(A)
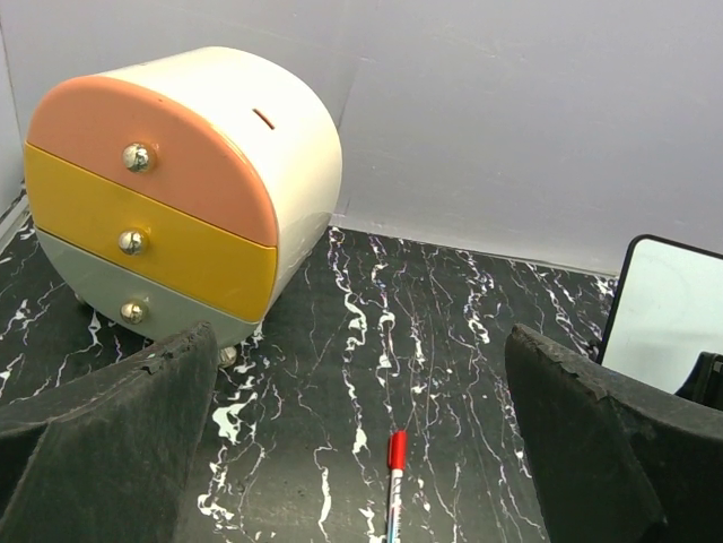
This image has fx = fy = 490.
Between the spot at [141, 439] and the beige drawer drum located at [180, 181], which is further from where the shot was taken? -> beige drawer drum located at [180, 181]
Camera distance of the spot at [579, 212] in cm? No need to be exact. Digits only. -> 80
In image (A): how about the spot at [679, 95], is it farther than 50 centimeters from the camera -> Yes.
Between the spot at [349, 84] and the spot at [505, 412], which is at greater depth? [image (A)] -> spot at [349, 84]
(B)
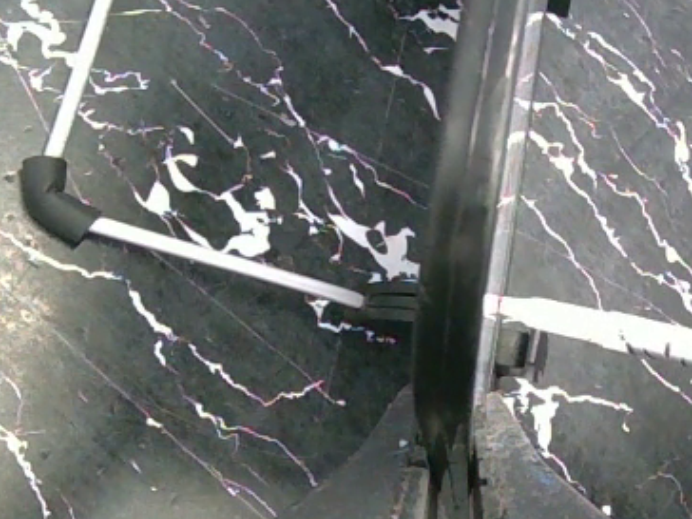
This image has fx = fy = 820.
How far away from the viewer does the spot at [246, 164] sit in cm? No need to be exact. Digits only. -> 27
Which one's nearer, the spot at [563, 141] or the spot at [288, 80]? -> spot at [288, 80]
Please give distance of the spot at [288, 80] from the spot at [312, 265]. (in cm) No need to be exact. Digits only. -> 6
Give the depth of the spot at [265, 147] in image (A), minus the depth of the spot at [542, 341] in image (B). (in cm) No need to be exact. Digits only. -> 6
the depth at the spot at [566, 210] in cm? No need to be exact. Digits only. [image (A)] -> 80
